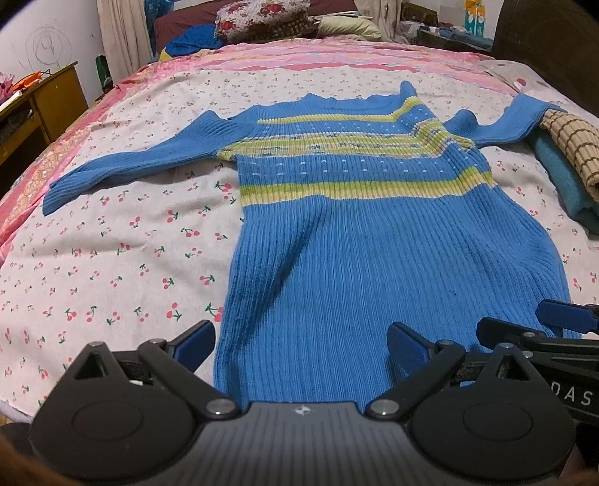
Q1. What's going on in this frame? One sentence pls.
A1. A blue sweater with yellow-green stripes is spread out on a cherry-print sheet, with black and blue gripper jaws in the foreground.

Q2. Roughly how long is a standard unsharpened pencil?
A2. About 19 cm

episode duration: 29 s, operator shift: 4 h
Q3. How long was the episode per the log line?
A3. 29 s

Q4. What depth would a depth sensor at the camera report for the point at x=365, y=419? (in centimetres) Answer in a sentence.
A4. That's 5.5 centimetres.

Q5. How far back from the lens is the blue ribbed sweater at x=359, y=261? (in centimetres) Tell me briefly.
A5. Maybe 21.9 centimetres.

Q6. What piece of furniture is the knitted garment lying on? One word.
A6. Bed

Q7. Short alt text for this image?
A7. Blue striped sweater on a bed

